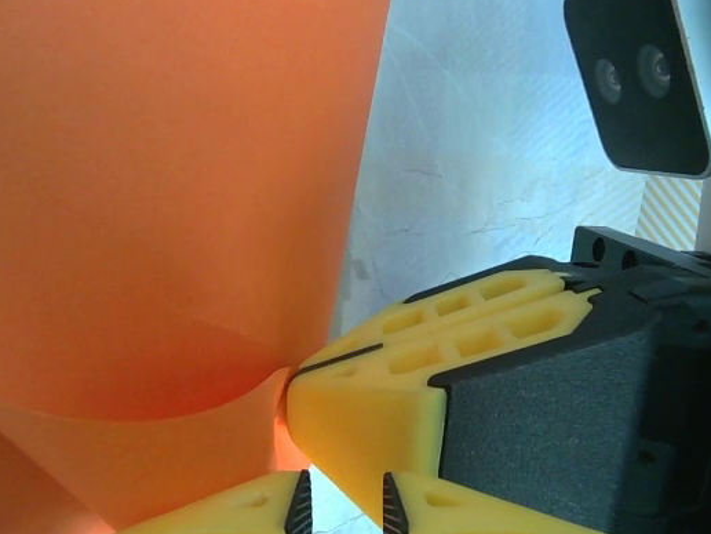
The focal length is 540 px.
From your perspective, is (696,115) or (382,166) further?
(382,166)

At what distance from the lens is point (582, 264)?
0.496ft

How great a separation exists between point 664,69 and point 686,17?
1.1cm

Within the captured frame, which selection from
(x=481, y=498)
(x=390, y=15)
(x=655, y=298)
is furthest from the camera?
(x=390, y=15)

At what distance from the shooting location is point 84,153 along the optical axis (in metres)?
0.076

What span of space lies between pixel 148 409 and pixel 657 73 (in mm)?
112

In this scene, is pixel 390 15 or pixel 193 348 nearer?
pixel 193 348

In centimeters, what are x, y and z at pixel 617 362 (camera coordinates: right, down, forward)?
(4.3, 1.6, 8.9)

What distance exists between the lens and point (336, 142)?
0.402 ft

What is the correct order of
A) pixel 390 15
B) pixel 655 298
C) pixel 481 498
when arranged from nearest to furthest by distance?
pixel 481 498 < pixel 655 298 < pixel 390 15

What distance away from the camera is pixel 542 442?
0.300 ft

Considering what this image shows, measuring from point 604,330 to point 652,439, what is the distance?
0.026 meters

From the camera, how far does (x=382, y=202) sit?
0.143 metres

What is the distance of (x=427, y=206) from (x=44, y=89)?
0.113 meters

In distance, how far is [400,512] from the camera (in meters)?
0.076

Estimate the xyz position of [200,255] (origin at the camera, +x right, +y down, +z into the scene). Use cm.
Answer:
(-2.8, -0.2, 9.7)

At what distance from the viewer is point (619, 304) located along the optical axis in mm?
99

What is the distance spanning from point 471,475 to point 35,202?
0.263ft

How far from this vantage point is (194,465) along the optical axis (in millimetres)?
101

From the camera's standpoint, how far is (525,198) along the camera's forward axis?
0.779ft

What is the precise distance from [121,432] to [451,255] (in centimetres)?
12.6

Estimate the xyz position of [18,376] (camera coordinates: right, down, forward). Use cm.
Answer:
(-4.7, 1.5, 7.4)

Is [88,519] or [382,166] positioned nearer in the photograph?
[88,519]
